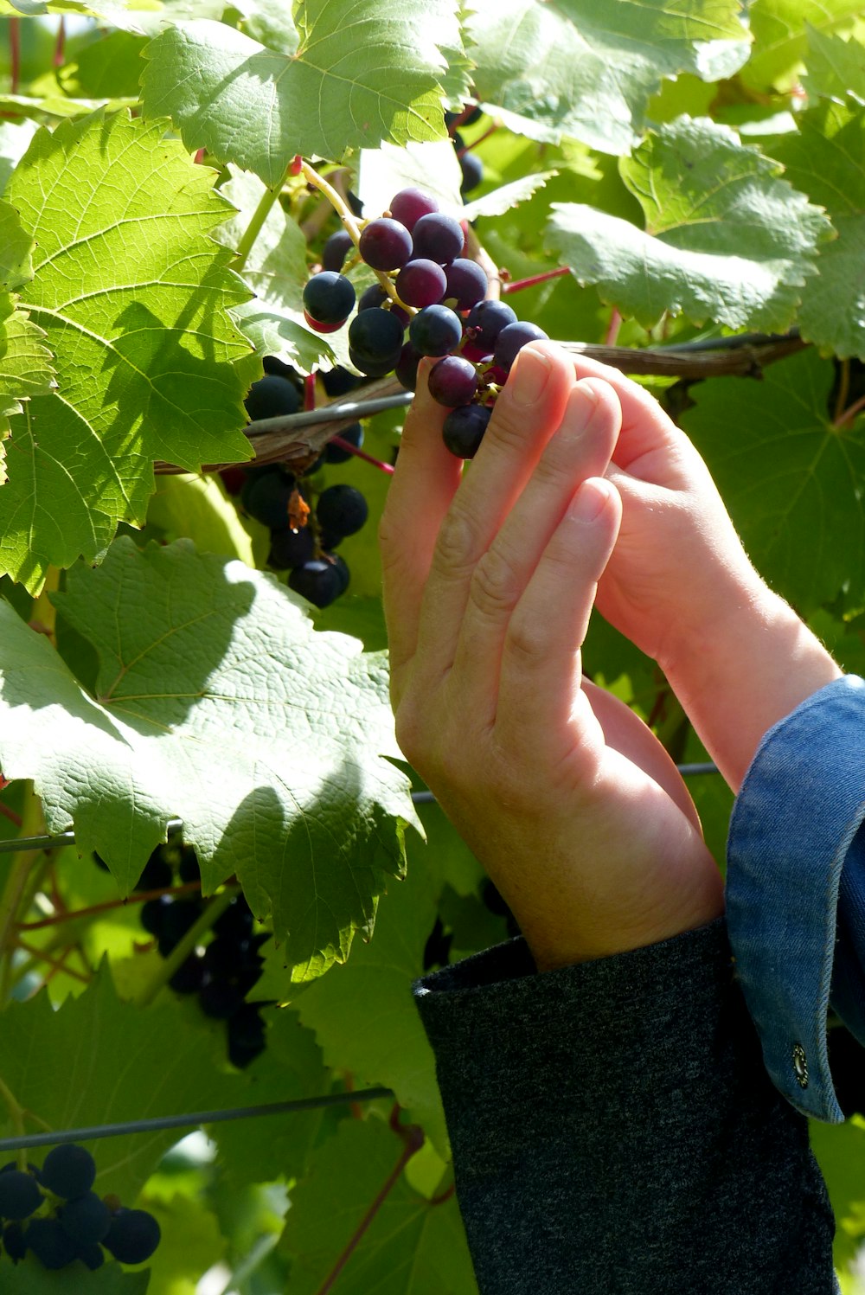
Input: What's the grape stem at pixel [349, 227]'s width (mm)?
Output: About 3 mm.
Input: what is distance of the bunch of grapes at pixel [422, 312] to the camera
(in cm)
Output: The camera is 56.1 cm from the bunch of grapes at pixel [422, 312].
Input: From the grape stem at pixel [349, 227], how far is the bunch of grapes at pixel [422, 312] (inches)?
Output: That's roughly 1.9 in.
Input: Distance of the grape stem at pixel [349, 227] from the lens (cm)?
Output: Looks like 59.1 cm.
